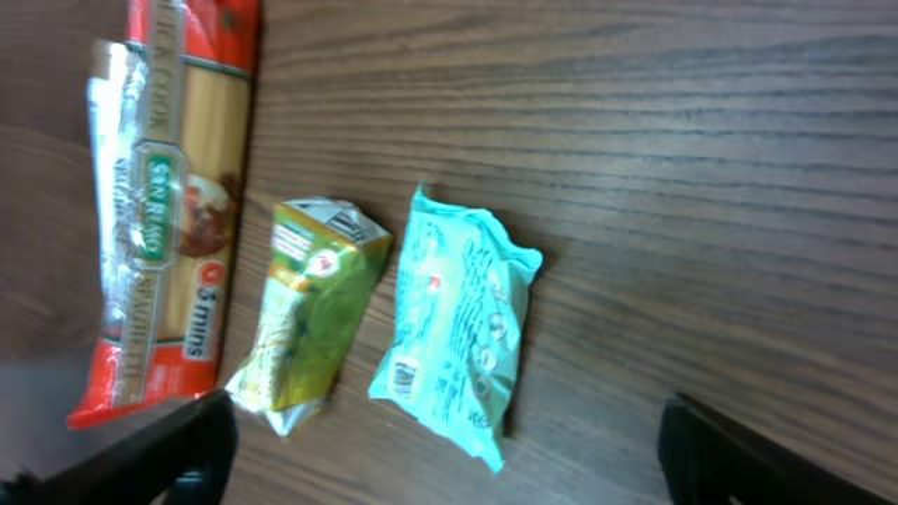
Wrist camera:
As seen from the camera, a string stretched from the gripper to the pasta pack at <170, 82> would run in which direction, left or right? left
Dragging the mouse pointer from the pasta pack to the teal packet at <446, 371> in this image, which way would it move, left or right? right
A horizontal line sweeps up the photo from the bottom edge. Which of the pasta pack or the teal packet at <446, 371> does it touch first? the teal packet
